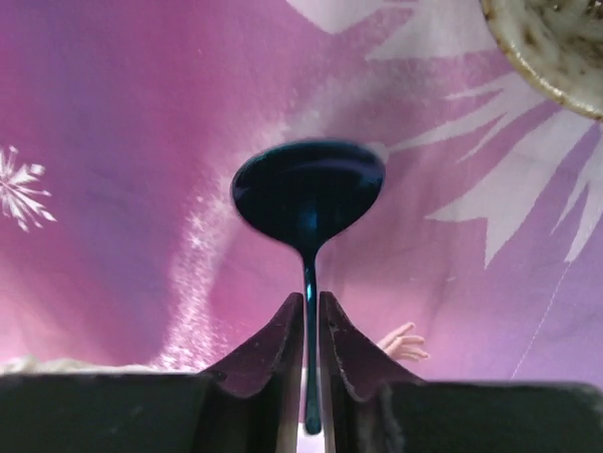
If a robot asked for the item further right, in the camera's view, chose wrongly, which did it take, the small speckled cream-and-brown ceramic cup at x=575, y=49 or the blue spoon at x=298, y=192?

the blue spoon

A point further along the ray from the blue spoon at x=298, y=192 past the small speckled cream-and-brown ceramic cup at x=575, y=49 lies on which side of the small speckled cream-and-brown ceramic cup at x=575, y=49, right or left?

right

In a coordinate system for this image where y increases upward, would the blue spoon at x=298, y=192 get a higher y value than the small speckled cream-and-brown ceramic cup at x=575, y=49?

no

